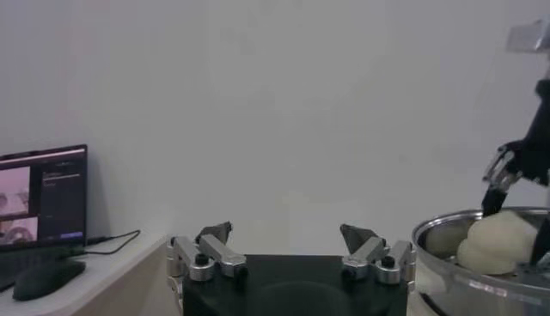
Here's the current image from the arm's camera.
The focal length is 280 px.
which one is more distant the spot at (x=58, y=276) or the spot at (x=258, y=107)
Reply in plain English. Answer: The spot at (x=258, y=107) is more distant.
